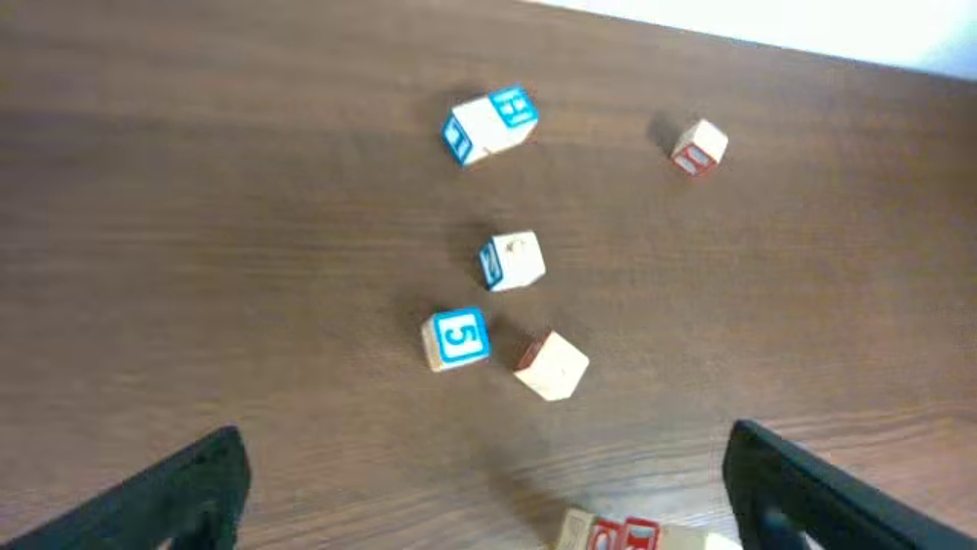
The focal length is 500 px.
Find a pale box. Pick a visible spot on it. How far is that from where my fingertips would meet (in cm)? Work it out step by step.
Where the fingertips would meet: at (485, 451), depth ~ 9.5 cm
Pale box: at (510, 254), depth ~ 32.4 cm
Forward = object depth - fingertip depth = 32.4 - 9.5 = 22.9 cm
Right of the fingertips ~ 1.4 cm
Down from the fingertips ~ -4.8 cm
Distance = sqrt(forward**2 + right**2 + down**2) = sqrt(22.9**2 + 1.4**2 + (-4.8)**2) = 23.4 cm
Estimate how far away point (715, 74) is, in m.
0.51
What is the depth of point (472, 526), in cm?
29.2
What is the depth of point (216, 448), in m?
0.08
